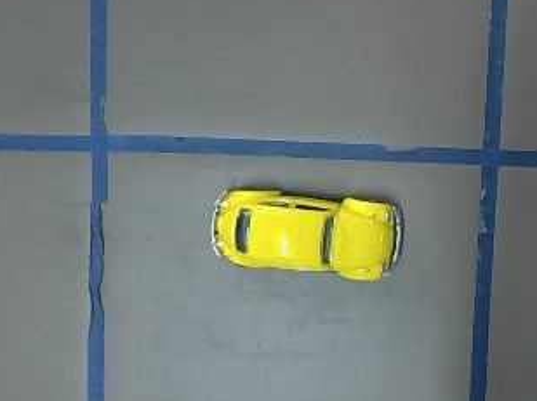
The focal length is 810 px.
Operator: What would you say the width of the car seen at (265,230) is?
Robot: 1.7 inches.
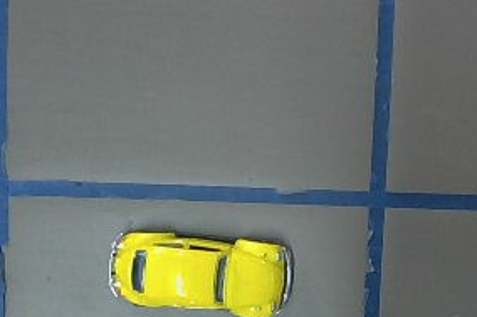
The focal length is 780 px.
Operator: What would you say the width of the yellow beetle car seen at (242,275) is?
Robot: 1.7 inches.
